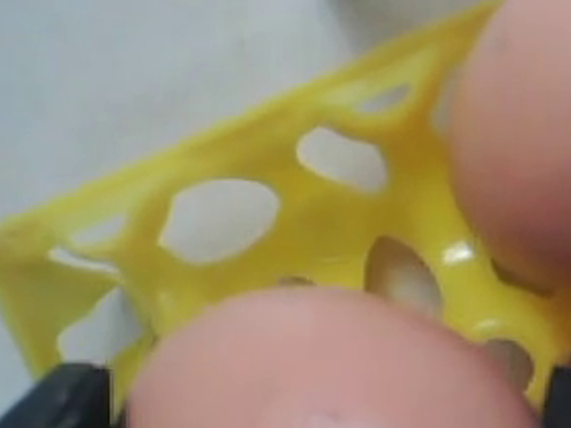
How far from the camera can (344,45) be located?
191 millimetres

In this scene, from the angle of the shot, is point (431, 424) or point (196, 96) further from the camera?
point (196, 96)

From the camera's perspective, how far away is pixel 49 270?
0.182 meters

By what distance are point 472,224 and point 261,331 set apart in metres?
0.044

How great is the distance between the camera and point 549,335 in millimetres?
149

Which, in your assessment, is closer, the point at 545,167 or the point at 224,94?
the point at 545,167

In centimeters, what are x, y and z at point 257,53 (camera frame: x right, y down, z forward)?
(-0.5, -3.1, 19.3)

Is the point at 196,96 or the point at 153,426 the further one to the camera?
the point at 196,96

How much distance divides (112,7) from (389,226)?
2.91 inches

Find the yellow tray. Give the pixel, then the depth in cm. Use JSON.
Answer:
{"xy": [39, 264], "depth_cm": 18.0}

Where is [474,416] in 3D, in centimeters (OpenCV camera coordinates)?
(1.9, 2.1, 10.2)

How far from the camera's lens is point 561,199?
125mm

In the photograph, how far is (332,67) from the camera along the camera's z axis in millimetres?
192

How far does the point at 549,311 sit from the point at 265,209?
0.216 feet

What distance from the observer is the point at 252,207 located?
0.197 m

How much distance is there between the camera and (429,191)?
0.520 feet

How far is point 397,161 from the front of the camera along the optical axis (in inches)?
6.23

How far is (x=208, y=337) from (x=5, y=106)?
0.107 meters
